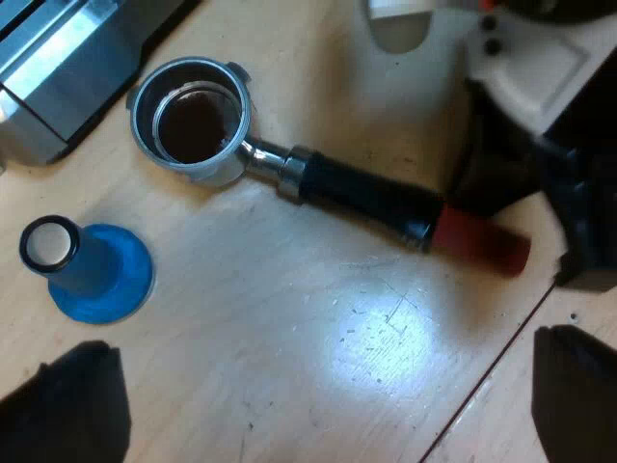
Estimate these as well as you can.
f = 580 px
the espresso machine seen at x=67, y=68 z-depth:
28 centimetres
the blue tamper seen at x=92, y=270 range from camera:
26 centimetres
estimated depth of the dark handle seen at x=366, y=193:
29 centimetres
distance from camera to point x=335, y=303:
30 centimetres
the blue tamper seen at x=92, y=270 to the espresso machine seen at x=67, y=68 straight line:
10 centimetres
distance from the dark handle seen at x=366, y=193 to point x=173, y=43:
15 centimetres
depth at the bench seen at x=318, y=328:
30 centimetres
